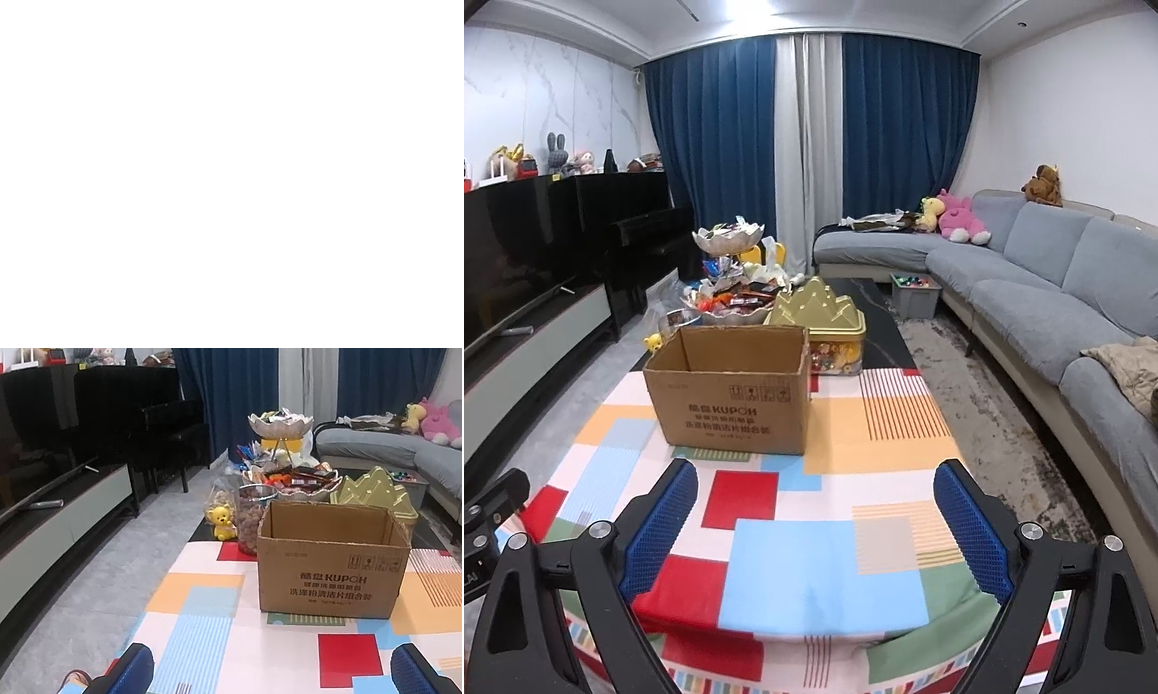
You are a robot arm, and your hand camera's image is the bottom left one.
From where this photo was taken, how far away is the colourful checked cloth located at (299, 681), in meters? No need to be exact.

I'd say 0.39 meters.

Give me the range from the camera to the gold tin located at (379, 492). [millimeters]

About 607 millimeters from the camera.

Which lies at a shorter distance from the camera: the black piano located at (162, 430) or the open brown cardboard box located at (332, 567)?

The open brown cardboard box is nearer.

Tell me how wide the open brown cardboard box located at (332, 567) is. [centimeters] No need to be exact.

It's about 23 centimeters across.

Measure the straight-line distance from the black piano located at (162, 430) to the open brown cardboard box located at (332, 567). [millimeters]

The distance is about 1927 millimeters.

